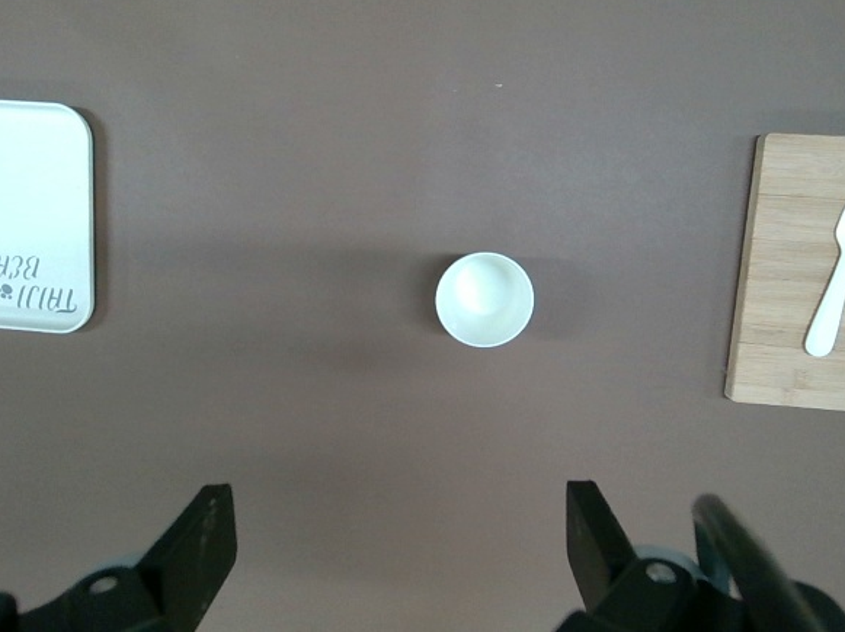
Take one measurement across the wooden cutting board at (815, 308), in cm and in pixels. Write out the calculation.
Actual size ≈ 23.5 cm
Edge pixels: (811, 407), (824, 137)
Apparent size = √((824 − 811)² + (407 − 137)²) = 270 px
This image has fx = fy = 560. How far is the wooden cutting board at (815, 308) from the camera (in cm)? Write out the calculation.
Depth = focal length × actual size ÷ apparent size = 560 × 23.5 ÷ 270 = 48.7 cm
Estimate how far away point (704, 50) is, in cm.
48.0
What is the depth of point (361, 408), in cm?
54.6
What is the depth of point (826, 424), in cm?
51.1
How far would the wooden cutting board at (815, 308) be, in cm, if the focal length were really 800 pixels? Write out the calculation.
Depth = focal length × actual size ÷ apparent size = 800 × 23.5 ÷ 270 = 69.6 cm
